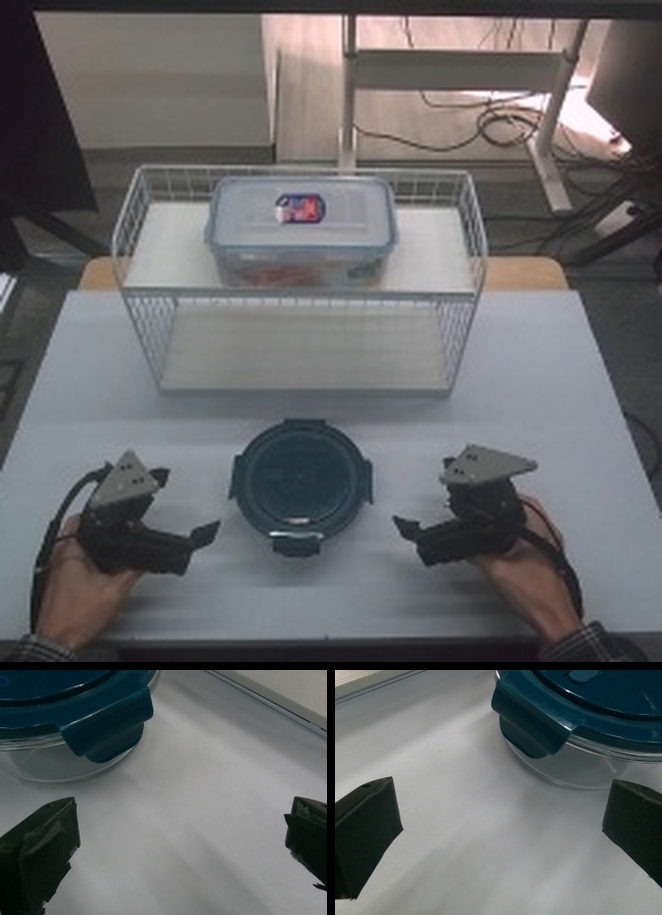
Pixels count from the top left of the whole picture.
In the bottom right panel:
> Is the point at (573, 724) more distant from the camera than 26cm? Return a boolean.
False
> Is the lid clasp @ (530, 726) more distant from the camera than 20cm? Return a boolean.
False
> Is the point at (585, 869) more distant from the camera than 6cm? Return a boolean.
True
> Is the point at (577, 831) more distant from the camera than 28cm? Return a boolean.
False
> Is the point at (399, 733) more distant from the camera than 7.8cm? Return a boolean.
True
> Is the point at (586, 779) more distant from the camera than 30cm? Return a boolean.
False
